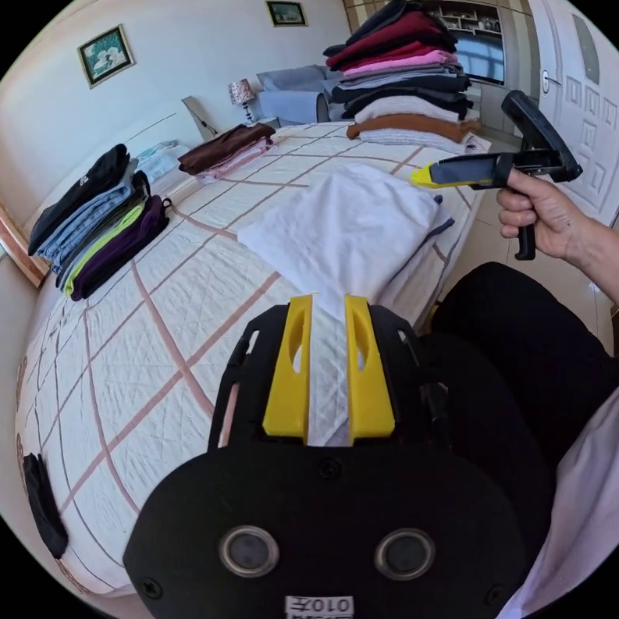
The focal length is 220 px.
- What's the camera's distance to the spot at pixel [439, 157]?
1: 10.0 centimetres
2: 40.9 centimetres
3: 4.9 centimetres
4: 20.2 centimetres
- 2
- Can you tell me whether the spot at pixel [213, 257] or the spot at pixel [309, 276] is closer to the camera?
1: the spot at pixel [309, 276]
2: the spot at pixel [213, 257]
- 1
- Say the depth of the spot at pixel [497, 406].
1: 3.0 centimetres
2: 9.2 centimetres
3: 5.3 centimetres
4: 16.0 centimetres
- 4
